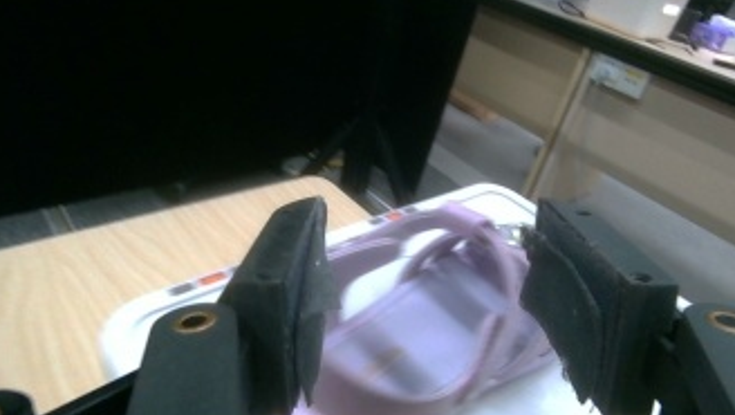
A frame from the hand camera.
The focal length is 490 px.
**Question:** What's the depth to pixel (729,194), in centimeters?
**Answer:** ~129.3 centimeters

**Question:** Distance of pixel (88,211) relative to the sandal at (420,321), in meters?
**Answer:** ~1.423 meters

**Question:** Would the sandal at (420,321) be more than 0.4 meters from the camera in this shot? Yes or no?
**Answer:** no

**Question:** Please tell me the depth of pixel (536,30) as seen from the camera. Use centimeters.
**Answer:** ~157.1 centimeters

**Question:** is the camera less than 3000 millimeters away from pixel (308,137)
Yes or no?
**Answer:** yes

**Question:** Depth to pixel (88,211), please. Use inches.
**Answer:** ~54.1 inches

